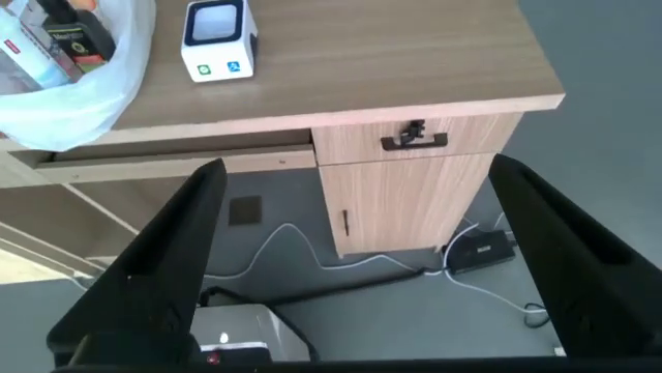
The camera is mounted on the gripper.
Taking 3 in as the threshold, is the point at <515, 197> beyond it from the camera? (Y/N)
Y.
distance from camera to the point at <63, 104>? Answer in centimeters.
Around 42.1 cm.
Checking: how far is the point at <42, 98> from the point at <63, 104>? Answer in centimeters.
Around 2.1 cm.
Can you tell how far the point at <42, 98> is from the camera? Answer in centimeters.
Around 41.2 cm.
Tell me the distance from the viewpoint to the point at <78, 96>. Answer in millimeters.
Around 425 mm.
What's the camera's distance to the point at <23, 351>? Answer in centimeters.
Around 88.1 cm.
